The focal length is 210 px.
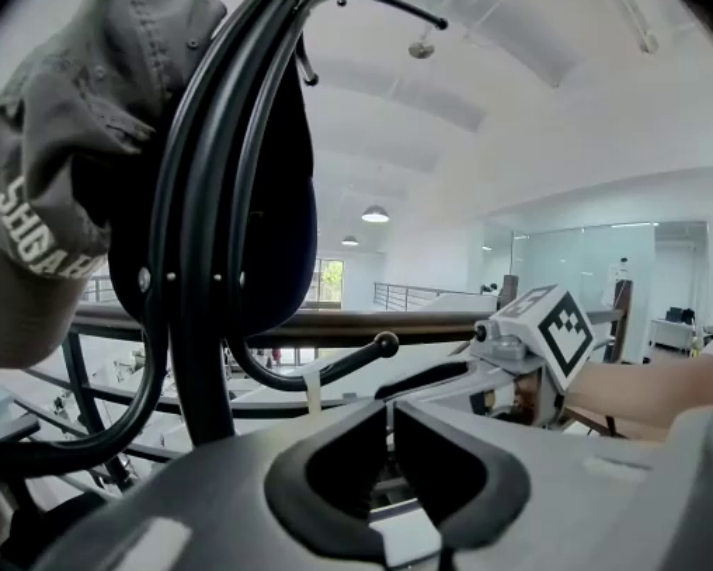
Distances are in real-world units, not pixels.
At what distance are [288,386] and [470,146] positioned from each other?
13.230ft

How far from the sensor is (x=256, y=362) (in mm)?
128

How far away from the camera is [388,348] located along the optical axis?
0.533 feet

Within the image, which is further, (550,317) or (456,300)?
(456,300)

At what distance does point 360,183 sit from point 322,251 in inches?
92.58

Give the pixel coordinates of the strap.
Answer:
[310,392]

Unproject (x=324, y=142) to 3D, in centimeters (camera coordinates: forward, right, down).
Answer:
(351.0, -63.1, -261.2)

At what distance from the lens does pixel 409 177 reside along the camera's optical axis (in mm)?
4158

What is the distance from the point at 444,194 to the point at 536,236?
2.061m

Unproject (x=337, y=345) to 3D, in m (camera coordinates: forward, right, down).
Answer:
(0.453, -0.043, 0.132)

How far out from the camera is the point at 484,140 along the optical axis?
2.529 meters

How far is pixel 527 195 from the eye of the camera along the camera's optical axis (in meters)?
1.995

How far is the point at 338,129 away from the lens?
10.451ft

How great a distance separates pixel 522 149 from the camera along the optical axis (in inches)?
76.69

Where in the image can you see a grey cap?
(35, 215)

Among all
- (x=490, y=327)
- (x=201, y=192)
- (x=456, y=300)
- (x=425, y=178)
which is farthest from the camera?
(x=425, y=178)

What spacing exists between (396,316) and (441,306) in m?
1.962

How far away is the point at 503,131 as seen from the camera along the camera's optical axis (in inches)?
86.00

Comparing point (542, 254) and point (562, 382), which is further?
point (542, 254)
